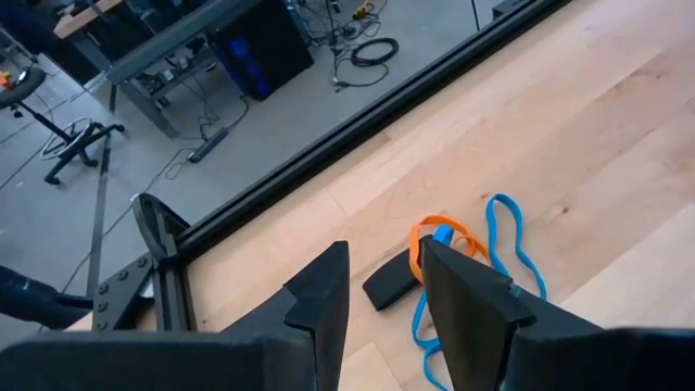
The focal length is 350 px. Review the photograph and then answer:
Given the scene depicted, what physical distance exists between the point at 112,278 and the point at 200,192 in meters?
1.642

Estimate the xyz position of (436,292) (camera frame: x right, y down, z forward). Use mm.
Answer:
(23, 25, 93)

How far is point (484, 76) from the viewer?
13.08 inches

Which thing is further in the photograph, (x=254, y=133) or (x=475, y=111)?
(x=254, y=133)

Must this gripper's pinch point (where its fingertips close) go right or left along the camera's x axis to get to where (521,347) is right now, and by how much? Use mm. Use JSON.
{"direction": "right", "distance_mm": 17}

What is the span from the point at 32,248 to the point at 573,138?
115.82 inches

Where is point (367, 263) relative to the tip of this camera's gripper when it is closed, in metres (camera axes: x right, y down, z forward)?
(0.002, 0.027, 0.146)

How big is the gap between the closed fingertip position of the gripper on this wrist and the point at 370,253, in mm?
151

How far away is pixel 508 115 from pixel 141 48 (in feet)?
7.690

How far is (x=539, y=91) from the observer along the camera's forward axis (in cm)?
29.4

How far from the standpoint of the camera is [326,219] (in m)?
0.295

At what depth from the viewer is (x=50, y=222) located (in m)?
2.325

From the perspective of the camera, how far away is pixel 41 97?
3.323m

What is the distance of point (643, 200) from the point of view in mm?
210

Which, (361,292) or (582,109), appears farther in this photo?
(582,109)

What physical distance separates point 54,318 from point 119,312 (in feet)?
4.857

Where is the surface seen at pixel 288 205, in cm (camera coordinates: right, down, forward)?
(-5.7, 0.6, 32.3)

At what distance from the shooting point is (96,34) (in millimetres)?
2002

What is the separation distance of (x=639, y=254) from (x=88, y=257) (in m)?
2.336

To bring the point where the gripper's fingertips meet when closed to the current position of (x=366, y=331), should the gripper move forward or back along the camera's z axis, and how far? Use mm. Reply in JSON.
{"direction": "forward", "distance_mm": 115}

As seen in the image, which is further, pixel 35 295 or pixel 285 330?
pixel 35 295

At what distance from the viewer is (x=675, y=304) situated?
17.4cm

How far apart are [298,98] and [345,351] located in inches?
78.08

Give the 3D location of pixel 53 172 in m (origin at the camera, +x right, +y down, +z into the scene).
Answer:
(-2.326, -0.211, 2.733)

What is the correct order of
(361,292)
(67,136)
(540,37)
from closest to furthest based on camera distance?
(361,292), (540,37), (67,136)

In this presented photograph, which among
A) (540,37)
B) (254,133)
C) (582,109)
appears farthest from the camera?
(254,133)

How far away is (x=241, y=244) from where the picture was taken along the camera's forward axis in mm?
315
